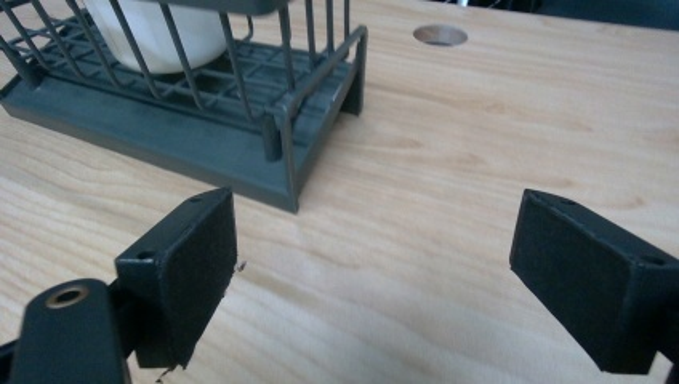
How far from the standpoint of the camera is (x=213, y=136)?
19.1cm

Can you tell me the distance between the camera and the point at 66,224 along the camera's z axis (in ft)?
0.57

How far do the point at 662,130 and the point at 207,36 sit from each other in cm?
27.9

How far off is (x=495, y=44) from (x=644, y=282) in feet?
0.99

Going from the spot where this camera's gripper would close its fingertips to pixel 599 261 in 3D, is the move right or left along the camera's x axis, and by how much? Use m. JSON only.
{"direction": "right", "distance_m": 0.042}

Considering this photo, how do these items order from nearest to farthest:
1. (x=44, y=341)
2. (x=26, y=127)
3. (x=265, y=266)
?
(x=44, y=341) → (x=265, y=266) → (x=26, y=127)

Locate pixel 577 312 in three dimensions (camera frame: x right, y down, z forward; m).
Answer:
(0.051, 0.026, 0.073)

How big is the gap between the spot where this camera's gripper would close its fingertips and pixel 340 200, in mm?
71

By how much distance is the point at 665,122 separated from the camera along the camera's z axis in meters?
0.23

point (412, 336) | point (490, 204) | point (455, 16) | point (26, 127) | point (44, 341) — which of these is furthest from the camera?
point (455, 16)

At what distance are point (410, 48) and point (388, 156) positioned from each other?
0.15 meters

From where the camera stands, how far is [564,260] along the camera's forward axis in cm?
7.6

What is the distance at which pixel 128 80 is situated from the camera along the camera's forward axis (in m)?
0.22

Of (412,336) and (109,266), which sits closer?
(412,336)

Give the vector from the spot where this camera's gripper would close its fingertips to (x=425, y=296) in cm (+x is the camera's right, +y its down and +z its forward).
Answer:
(2.7, 3.7, 3.3)

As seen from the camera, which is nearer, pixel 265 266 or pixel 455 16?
pixel 265 266

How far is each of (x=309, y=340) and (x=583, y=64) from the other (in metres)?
0.30

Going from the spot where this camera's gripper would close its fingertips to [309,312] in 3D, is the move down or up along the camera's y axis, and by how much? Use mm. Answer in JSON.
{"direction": "down", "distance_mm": 43}

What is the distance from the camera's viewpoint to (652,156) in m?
0.20

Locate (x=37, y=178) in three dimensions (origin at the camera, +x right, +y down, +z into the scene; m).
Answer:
(-0.173, -0.008, 0.198)

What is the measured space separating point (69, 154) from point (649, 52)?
0.44 meters

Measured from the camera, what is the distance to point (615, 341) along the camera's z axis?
0.213 feet

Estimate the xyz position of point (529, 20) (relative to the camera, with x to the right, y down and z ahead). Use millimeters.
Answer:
(190, -172, 345)

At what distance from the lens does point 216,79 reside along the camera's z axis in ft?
0.71

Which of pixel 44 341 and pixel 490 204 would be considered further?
pixel 490 204

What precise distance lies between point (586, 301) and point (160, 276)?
3.27 inches

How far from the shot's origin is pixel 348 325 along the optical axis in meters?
0.14
